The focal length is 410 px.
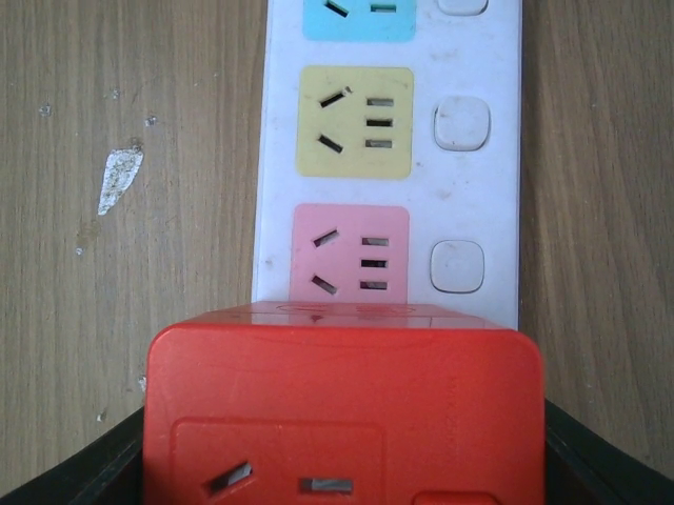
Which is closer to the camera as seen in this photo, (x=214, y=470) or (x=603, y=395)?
(x=214, y=470)

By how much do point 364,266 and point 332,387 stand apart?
0.058 metres

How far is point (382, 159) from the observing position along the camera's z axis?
0.121 metres

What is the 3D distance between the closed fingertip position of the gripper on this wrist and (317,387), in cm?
3.4

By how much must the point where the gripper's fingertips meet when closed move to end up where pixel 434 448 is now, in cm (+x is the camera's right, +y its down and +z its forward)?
(1.4, -0.3, -3.3)

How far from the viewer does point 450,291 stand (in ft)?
0.386

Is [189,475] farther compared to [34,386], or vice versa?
[34,386]

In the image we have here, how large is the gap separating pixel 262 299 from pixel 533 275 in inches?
3.77

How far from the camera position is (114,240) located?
154mm

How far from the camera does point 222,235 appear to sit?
0.499 feet

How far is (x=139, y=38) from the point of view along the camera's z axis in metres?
0.158

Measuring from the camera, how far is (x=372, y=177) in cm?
12.0

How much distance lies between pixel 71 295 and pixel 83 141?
59 mm

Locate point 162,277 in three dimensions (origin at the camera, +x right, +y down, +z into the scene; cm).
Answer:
(-6.5, 0.9, 15.2)

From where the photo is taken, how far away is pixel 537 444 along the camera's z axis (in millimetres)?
62

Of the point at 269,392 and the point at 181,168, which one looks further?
the point at 181,168

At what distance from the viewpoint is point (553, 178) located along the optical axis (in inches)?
5.85

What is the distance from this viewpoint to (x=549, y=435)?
0.066 m

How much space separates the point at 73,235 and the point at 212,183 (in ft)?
0.186

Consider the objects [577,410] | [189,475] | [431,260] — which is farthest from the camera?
[577,410]

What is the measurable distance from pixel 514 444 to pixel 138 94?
167mm

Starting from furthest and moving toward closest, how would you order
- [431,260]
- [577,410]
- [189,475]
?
[577,410]
[431,260]
[189,475]

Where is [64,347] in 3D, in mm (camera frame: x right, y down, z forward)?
(-102, 35, 152)

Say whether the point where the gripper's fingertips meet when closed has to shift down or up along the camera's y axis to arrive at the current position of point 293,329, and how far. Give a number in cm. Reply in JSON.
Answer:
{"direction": "up", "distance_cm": 2.1}

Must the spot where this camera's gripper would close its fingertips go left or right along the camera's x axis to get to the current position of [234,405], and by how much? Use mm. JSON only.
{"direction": "left", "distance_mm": 17}

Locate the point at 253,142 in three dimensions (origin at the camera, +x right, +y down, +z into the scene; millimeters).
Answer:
(-32, -42, 154)

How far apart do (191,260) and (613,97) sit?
16.7 centimetres
